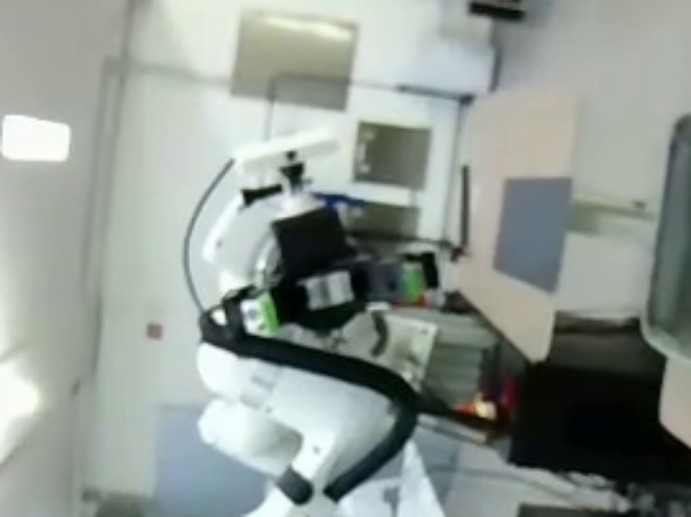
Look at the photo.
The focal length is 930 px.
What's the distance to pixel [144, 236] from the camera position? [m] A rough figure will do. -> Approximately 5.97 meters.
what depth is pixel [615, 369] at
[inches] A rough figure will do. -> Roughly 75 inches from the viewpoint.
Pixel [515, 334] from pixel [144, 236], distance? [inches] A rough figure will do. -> ~167 inches
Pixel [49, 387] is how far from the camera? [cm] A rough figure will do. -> 485 centimeters from the camera.
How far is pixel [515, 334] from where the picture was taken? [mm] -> Depth: 2097 millimeters.
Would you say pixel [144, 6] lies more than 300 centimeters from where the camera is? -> yep
